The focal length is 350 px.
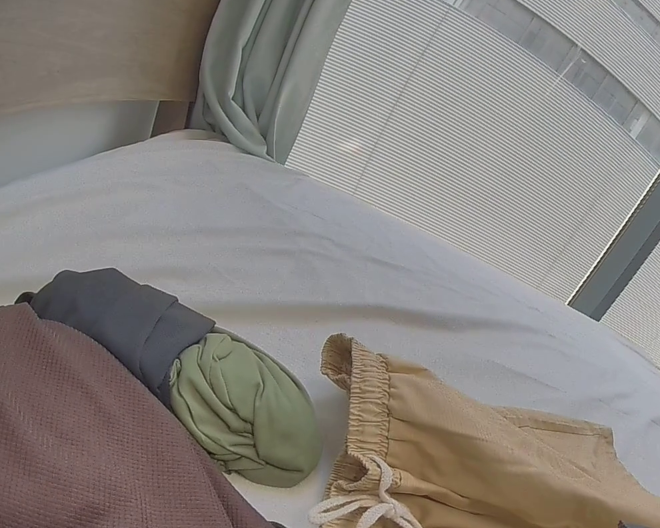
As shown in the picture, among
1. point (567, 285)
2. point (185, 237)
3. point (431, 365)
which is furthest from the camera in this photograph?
point (567, 285)

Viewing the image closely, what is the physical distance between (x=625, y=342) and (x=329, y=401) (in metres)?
1.414

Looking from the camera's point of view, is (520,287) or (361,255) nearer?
(361,255)

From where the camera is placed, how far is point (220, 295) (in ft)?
1.293

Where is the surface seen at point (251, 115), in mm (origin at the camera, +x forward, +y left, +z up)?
(1033, 239, 428)

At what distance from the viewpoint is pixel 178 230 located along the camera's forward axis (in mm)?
503

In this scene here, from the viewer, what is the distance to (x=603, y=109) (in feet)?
3.243

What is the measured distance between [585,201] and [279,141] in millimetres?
1109

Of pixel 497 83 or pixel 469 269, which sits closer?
pixel 469 269

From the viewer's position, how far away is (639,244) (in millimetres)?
1008

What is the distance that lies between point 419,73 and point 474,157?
0.331 meters

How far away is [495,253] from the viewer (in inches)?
48.69

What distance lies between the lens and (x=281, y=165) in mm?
1105

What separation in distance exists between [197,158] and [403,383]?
75.8 cm

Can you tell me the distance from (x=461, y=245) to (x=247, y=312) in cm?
104.5

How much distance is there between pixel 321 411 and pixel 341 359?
0.051 meters

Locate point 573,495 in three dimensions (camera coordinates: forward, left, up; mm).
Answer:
(185, -187, -181)

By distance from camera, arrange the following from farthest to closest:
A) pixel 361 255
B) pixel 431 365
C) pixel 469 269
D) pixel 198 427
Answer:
pixel 469 269 > pixel 361 255 > pixel 431 365 > pixel 198 427

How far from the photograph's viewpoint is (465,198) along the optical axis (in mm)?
1187

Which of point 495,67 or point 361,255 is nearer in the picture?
point 361,255

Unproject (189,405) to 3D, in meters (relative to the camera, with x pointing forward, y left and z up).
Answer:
(0.226, 0.100, -0.089)

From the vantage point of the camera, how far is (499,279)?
974 millimetres

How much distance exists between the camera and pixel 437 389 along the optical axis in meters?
0.240
